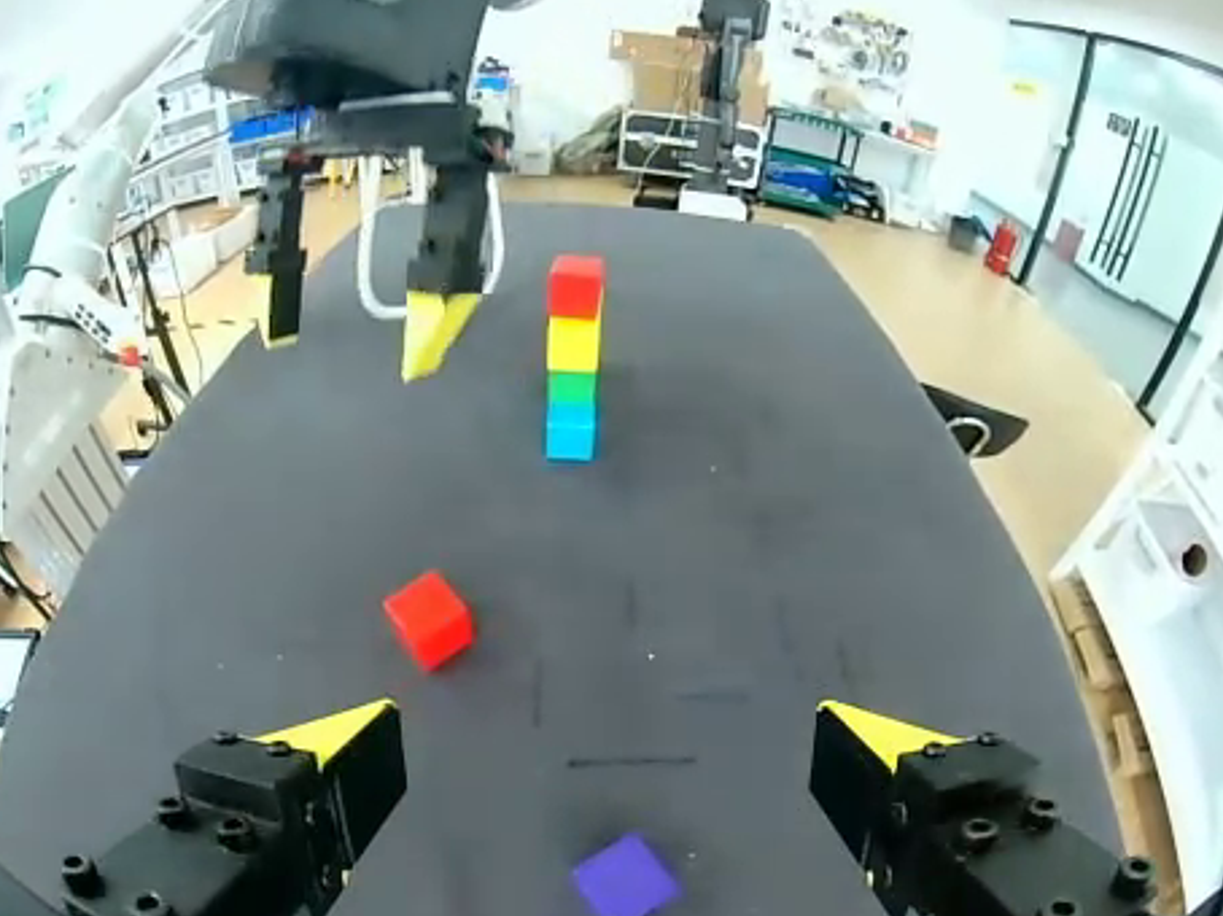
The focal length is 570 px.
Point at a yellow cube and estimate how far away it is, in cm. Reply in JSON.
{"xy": [572, 340], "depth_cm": 33.3}
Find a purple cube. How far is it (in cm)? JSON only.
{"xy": [626, 882], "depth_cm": 17.7}
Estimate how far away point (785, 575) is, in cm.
32.6
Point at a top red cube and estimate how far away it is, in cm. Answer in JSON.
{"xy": [577, 276], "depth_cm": 31.3}
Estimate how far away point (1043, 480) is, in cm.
175.0
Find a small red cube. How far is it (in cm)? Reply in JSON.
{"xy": [435, 623], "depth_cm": 24.7}
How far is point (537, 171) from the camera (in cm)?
376.3
